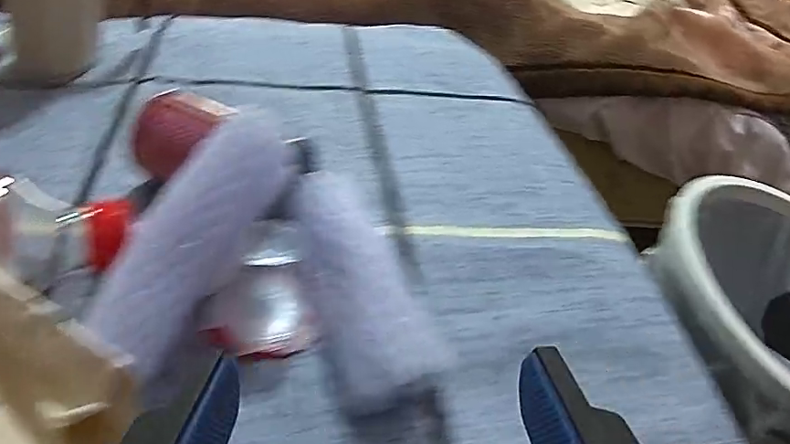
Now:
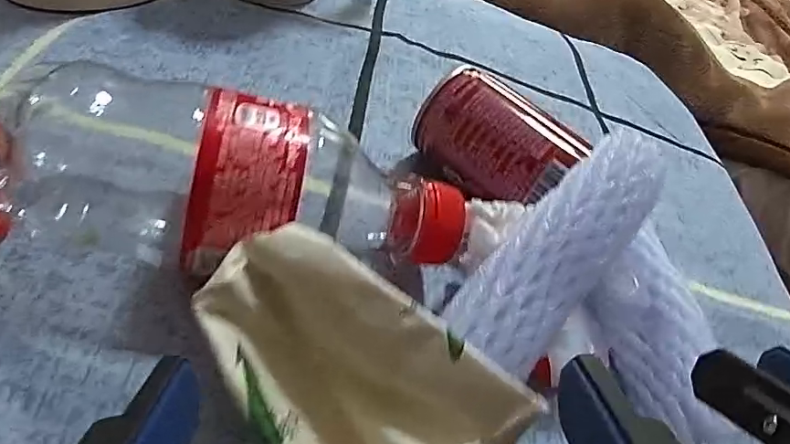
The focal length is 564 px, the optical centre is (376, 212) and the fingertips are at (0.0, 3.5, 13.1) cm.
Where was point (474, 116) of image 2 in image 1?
[157, 137]
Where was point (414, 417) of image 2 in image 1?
[59, 388]
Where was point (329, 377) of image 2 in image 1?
[14, 367]
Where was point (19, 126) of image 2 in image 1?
out of view
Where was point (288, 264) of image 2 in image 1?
out of view
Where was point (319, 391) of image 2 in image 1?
[12, 379]
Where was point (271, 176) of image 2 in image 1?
out of view
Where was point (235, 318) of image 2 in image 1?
out of view
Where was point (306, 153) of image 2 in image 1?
out of view
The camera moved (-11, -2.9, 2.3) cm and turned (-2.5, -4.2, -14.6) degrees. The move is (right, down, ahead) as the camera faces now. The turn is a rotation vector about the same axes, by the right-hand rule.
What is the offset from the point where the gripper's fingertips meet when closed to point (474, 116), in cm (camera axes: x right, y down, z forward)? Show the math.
Match in image 1: (157, 137)
Lens distortion: small
Without the rotation = (157, 137) rotated by (2.5, 4.2, 14.6) degrees = (230, 67)
Disparity in x = 230 - 474 = -244 px
Pixels from centre = 230 - 376 = -146 px
Depth = (focal length * move right - pixels from centre * move ahead) / disparity = (564 * (-11) - (-146) * 2.3) / (-244) = (-6204 - (-335.8)) / (-244) = -5868.2 / (-244) = 24.1 cm
Right of the camera: about 4.3 cm
Down from the camera: about -4.2 cm
Offset = (right, down, depth) - fingertips = (4.3, -4.2, 24.1) - (0.0, 3.5, 13.1) = (4.3, -7.7, 11.0) cm
Between the fingers? no
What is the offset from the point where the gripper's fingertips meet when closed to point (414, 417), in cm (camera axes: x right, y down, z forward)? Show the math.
Match in image 1: (59, 388)
Lens distortion: too large to triangulate
Depth: about 13.6 cm
Right of the camera: about 1.0 cm
Down from the camera: about 5.2 cm
Offset = (right, down, depth) - fingertips = (1.0, 5.2, 13.6) - (0.0, 3.5, 13.1) = (1.0, 1.7, 0.5) cm
Between the fingers? maybe
